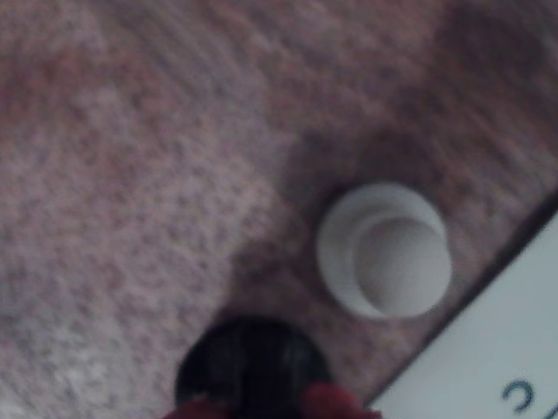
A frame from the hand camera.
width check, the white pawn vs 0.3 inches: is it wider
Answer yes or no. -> yes
